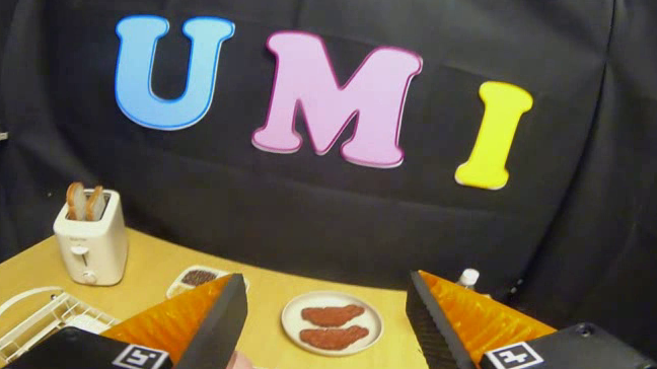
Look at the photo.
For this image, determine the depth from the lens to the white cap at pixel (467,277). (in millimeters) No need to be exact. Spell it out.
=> Five hundred eight millimetres
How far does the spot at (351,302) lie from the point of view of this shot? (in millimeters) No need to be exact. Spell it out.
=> Six hundred fifty-one millimetres
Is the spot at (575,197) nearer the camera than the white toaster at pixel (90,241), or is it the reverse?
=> The white toaster at pixel (90,241)
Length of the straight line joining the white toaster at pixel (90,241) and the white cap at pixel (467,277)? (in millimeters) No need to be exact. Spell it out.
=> Six hundred sixty-seven millimetres
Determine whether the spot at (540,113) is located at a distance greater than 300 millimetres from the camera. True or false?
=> True
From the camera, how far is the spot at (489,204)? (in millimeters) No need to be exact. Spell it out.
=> Seven hundred sixty-five millimetres
